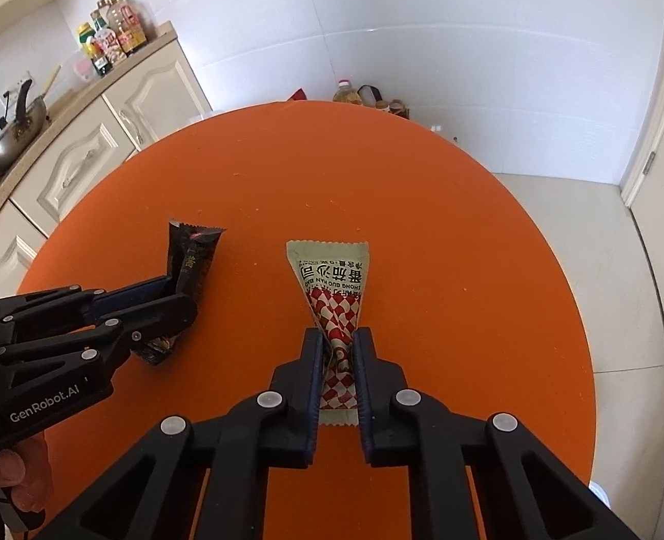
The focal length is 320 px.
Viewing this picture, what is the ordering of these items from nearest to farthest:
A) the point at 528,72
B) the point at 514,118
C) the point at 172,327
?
1. the point at 172,327
2. the point at 528,72
3. the point at 514,118

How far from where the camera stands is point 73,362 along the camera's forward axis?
0.092m

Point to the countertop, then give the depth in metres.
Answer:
(85, 91), 0.634 metres

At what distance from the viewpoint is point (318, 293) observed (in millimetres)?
127

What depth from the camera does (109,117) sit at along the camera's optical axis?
69.4 centimetres

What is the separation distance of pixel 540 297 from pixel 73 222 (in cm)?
47.0

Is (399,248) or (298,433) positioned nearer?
(298,433)

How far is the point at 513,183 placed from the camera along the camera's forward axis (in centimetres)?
105.5

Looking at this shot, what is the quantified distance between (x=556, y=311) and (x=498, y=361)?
4.1cm

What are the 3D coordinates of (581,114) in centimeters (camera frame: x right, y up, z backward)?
(88.5, 53.8, -74.8)

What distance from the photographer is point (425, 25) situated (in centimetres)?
70.2

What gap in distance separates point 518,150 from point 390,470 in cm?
123.0

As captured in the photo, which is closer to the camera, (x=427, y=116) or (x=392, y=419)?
(x=392, y=419)

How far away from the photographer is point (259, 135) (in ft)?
0.867

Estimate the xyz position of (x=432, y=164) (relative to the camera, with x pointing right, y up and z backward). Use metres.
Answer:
(0.067, 0.069, -0.194)

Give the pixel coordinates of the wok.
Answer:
[16, 132]

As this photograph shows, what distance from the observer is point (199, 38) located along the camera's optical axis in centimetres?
84.6

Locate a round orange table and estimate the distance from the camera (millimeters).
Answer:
(393,185), 191 millimeters

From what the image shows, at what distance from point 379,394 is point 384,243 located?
0.327 ft

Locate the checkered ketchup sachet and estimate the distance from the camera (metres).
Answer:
(331,278), 0.129 metres

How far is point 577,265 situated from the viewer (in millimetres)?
818
